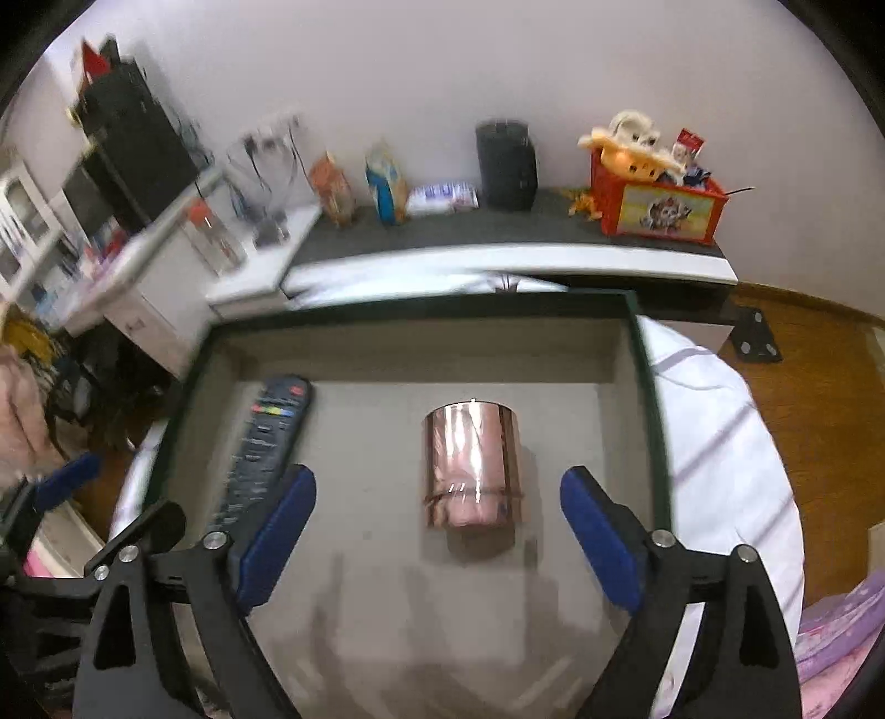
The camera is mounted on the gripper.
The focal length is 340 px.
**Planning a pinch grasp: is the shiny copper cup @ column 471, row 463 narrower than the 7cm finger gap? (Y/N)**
Y

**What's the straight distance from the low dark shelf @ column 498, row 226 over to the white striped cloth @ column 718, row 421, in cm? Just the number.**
73.5

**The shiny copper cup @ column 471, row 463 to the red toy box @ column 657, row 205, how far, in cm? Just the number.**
79.4

